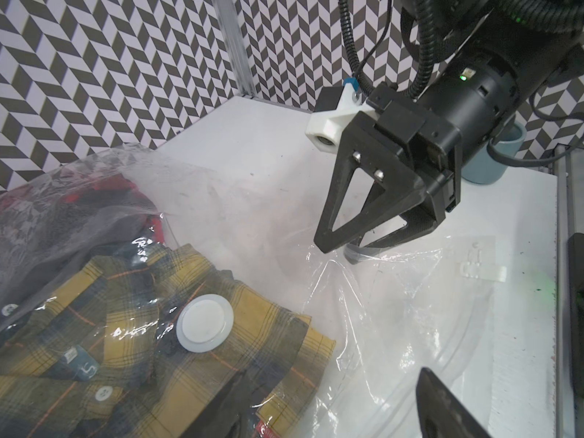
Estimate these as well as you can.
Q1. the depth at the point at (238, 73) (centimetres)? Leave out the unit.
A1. 64.1

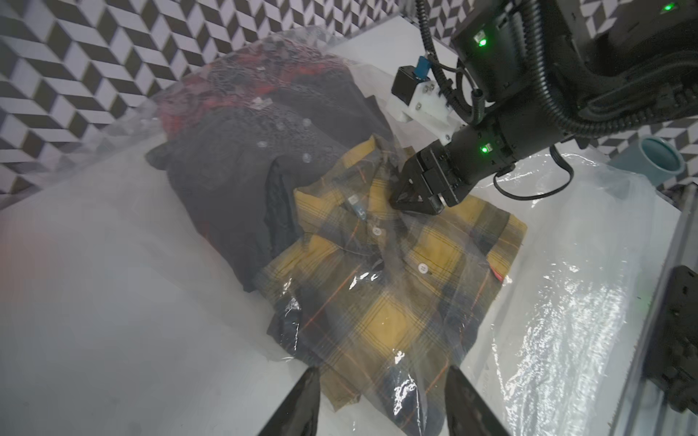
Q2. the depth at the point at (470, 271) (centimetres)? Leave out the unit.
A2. 29.9

